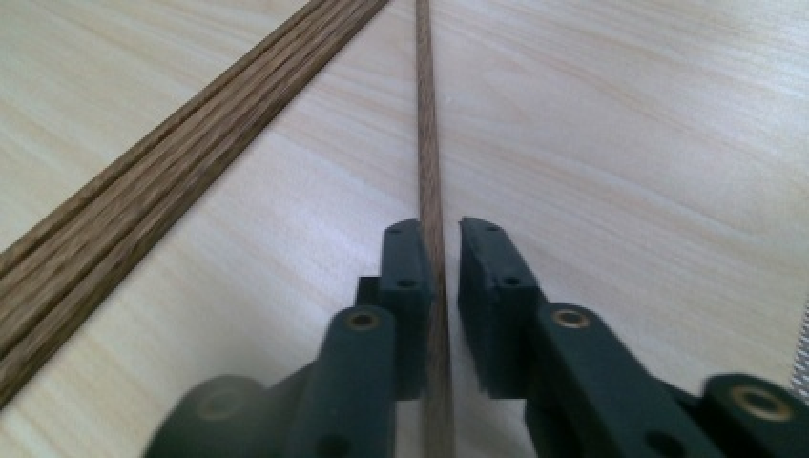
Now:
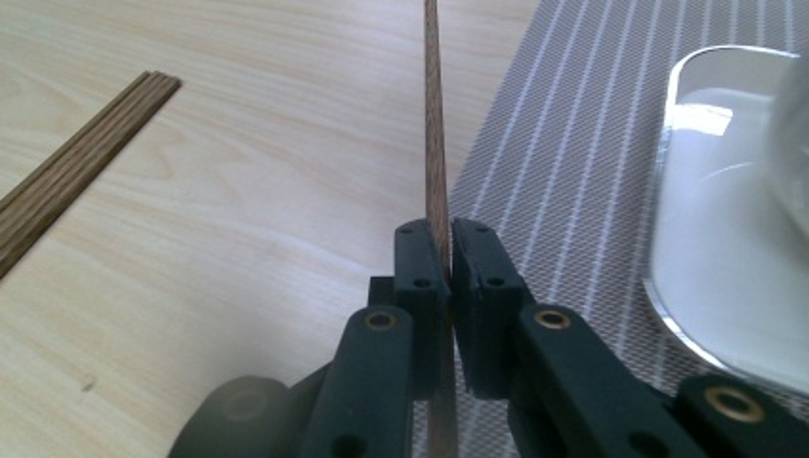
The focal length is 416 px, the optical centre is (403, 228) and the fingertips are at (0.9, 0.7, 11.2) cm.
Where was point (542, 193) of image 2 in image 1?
out of view
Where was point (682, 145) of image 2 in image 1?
out of view
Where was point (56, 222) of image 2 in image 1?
[280, 114]
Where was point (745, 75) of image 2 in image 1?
out of view
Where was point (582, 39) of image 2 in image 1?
out of view
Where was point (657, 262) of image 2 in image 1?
out of view
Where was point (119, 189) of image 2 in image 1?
[354, 85]
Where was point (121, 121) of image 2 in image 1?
[351, 4]
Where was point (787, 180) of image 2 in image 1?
out of view
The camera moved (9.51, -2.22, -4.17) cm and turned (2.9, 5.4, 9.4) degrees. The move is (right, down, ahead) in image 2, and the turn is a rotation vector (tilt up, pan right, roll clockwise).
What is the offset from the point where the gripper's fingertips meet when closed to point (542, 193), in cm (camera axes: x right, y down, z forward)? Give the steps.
In image 1: out of view, so can't triangulate
Estimated depth ≈ 17.3 cm
Right of the camera = (x - centre x) · depth / focal length = (542 - 403) · 17.3 / 416 = 5.8 cm
Down from the camera = (y - centre y) · depth / focal length = (193 - 228) · 17.3 / 416 = -1.5 cm
From the fingertips = (right, down, depth) - fingertips = (5.8, -1.5, 17.3) - (0.9, 0.7, 11.2) = (4.9, -2.2, 6.1) cm
Between the fingers? no
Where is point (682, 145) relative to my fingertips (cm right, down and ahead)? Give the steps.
In image 1: out of view, so can't triangulate
Estimated depth ≈ 17.7 cm
Right of the camera = (x - centre x) · depth / focal length = (682 - 403) · 17.7 / 416 = 11.9 cm
Down from the camera = (y - centre y) · depth / focal length = (145 - 228) · 17.7 / 416 = -3.5 cm
From the fingertips = (right, down, depth) - fingertips = (11.9, -3.5, 17.7) - (0.9, 0.7, 11.2) = (11.0, -4.2, 6.5) cm
Between the fingers? no
